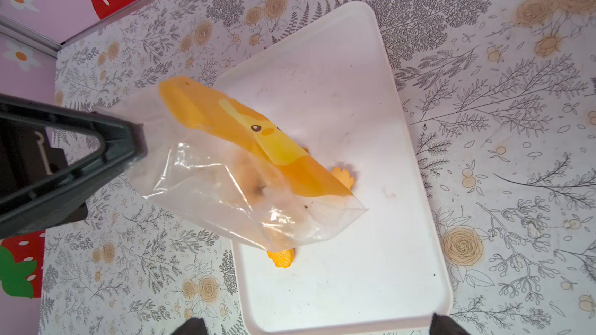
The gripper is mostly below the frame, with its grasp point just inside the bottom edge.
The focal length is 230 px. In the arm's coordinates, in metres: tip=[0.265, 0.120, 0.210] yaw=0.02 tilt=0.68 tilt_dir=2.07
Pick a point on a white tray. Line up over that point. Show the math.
White tray: pixel (366, 281)
Spot straight below the gripper: (376, 267)
Offset right in the image ≈ -0.012 m
Offset up in the image ≈ -0.016 m
Image right, in the arm's axes = (cos(yaw), sin(yaw)) = (cos(0.02), sin(0.02)) = (1.000, 0.020)
Image up, in the arm's axes = (-sin(yaw), cos(yaw)) = (-0.020, 1.000)
Move = offset right × image right + offset up × image up = -0.012 × (1.000, 0.020) + (-0.016) × (-0.020, 1.000) = (-0.012, -0.016) m
Target = tip + move = (0.265, 0.120) + (-0.012, -0.016) = (0.253, 0.104) m
Distance to move = √((-0.012)² + (-0.016)²) = 0.02000 m
Already lined up (within 0.02 m)? 0.02000 ≥ 0.02, so no
